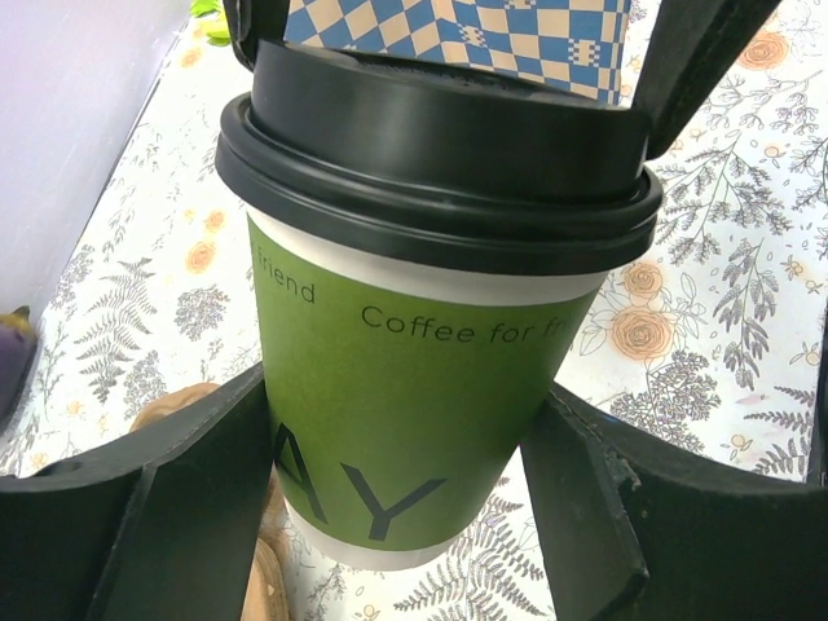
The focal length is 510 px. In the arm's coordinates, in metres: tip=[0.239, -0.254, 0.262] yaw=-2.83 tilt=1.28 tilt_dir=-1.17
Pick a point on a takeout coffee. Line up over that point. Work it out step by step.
Takeout coffee: pixel (403, 428)
Spot straight below the gripper: (399, 376)
Offset right in the image ≈ 0.014 m
Offset up in the image ≈ -0.023 m
Image right, in the arm's axes = (cos(yaw), sin(yaw)) = (cos(-2.83), sin(-2.83)) = (-0.952, -0.307)
Image up, in the arm's axes = (-sin(yaw), cos(yaw)) = (0.307, -0.952)
Move = offset right × image right + offset up × image up = 0.014 × (-0.952, -0.307) + (-0.023) × (0.307, -0.952) = (-0.020, 0.018) m
New position = tip + move = (0.239, -0.254) + (-0.020, 0.018) = (0.219, -0.236) m
Length of the move = √((-0.020)² + 0.018²) = 0.027 m
Lined up before the move (within 0.02 m)? 0.027 ≥ 0.02, so no
